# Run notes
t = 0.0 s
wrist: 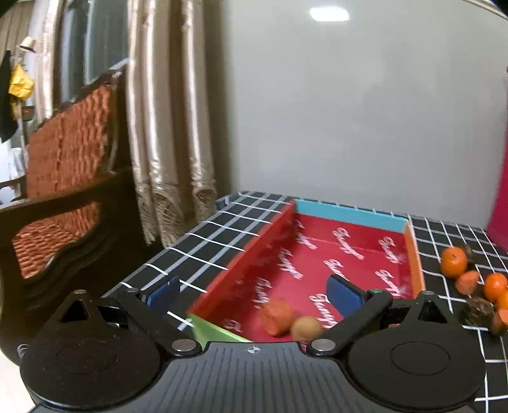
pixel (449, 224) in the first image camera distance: 367 mm
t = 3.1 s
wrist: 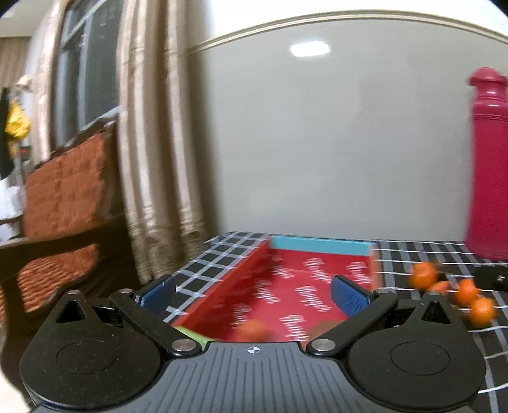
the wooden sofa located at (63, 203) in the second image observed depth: 762 mm
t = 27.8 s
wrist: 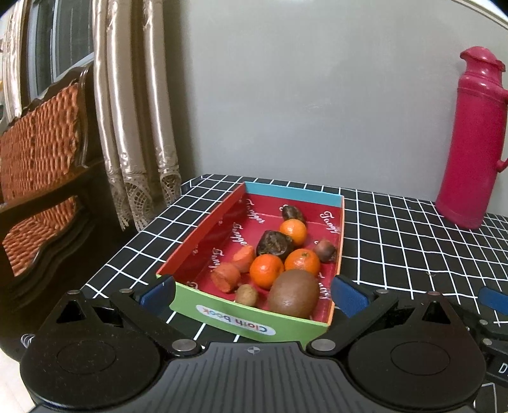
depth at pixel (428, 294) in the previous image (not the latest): 80 mm
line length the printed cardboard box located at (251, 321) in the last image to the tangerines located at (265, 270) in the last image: 73 mm
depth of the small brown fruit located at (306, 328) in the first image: 166 mm
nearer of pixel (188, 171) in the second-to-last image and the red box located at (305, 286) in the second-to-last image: The red box located at (305, 286) in the second-to-last image
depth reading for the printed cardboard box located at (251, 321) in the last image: 187 mm
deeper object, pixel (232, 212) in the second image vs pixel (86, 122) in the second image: Pixel (86, 122) in the second image
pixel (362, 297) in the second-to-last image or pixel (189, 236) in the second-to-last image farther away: Pixel (189, 236) in the second-to-last image
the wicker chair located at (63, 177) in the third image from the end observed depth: 719 mm
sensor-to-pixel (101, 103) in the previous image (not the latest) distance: 1069 mm
